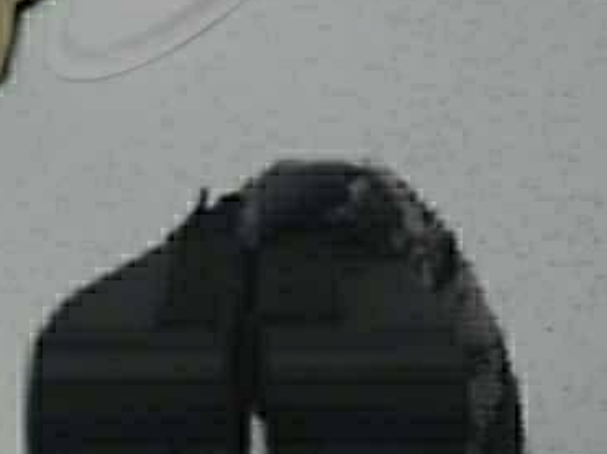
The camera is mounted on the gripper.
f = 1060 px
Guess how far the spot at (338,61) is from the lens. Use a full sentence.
Relative to the camera, the spot at (338,61) sits at a depth of 501 mm.
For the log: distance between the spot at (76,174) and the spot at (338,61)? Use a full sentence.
The estimated distance from the spot at (338,61) to the spot at (76,174) is 158 mm.
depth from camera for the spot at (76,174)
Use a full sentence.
The camera's distance to the spot at (76,174) comes out to 560 mm.
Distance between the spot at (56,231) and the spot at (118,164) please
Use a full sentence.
The real-world distance between the spot at (56,231) and the spot at (118,164) is approximately 47 mm.
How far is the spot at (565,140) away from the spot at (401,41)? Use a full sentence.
The actual distance between the spot at (565,140) and the spot at (401,41) is close to 127 mm.
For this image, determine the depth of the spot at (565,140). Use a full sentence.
Judging by eye, the spot at (565,140) is 382 mm from the camera.
